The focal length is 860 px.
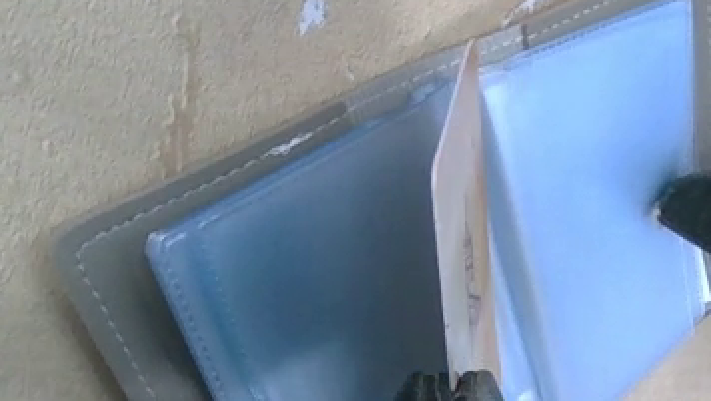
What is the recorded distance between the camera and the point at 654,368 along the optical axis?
0.225 m

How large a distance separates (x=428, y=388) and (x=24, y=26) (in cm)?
8.5

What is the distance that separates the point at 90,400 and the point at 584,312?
11.0 cm

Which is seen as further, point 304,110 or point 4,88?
point 304,110

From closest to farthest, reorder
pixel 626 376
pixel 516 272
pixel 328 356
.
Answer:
pixel 328 356 → pixel 516 272 → pixel 626 376

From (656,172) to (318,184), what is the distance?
0.302 feet

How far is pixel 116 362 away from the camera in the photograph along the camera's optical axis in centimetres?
15.9

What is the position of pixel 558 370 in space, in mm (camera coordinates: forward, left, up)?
(200, -49, -41)

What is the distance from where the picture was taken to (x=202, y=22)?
158mm

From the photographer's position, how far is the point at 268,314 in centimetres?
16.0

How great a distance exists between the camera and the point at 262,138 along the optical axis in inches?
6.49

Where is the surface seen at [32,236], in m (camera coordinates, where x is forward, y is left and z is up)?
(0.152, 0.052, -0.006)

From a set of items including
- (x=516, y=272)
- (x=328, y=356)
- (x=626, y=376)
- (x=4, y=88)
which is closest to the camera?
(x=4, y=88)

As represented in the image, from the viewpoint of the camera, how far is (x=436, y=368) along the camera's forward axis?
0.601 feet

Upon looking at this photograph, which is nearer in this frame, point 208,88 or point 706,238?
point 208,88

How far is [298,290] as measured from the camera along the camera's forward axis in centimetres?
16.2

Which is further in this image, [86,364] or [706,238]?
[706,238]

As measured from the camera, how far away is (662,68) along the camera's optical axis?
7.77 inches

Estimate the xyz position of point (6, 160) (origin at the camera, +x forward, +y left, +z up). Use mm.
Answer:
(148, 55, 6)

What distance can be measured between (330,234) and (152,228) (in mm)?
31

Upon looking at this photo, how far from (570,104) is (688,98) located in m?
0.041

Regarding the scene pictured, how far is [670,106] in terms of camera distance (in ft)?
0.663
